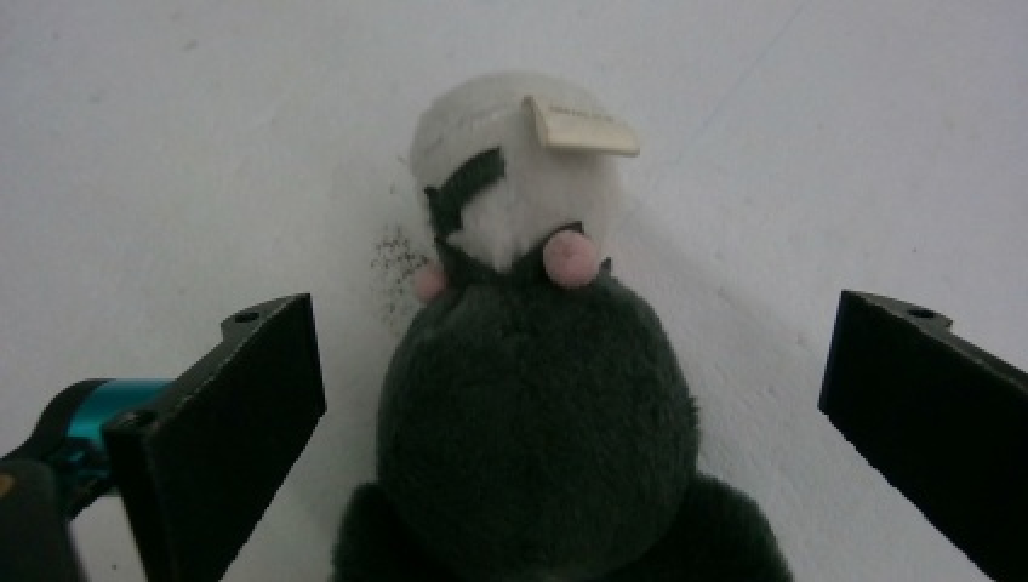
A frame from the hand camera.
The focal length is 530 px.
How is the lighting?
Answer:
Dim and soft, with dark corners.
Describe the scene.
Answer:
A dark grey-green and white plush toy with pink pom-pom-like balls lies on a plain whitish surface. A cream tag sticks out of its white part, and dark specks are scattered beside it. Black gripper jaws reach in from the left and right, with a teal part visible at the left.
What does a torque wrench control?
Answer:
How tightly a bolt or nut is turned.
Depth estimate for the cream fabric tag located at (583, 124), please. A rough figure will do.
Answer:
Approximately 4 in
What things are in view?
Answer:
A plush toy with a tag, and black gripper jaws.
